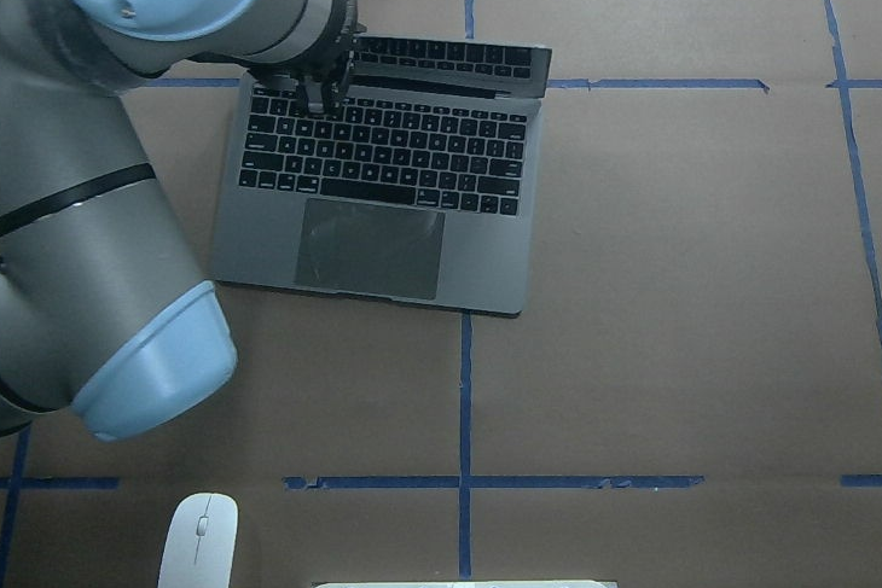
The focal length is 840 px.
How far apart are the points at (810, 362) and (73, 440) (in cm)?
68.3
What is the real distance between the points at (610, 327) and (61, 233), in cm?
55.0
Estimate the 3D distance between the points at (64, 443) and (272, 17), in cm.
55.6
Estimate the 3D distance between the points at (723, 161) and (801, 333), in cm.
18.6
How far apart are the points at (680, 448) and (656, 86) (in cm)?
36.9
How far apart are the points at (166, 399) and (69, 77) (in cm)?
14.6
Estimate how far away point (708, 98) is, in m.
0.893
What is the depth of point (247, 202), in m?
0.828
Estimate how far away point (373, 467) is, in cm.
76.2
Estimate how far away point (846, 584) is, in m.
0.729
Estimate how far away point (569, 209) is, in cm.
85.0
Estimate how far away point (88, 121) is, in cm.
37.3
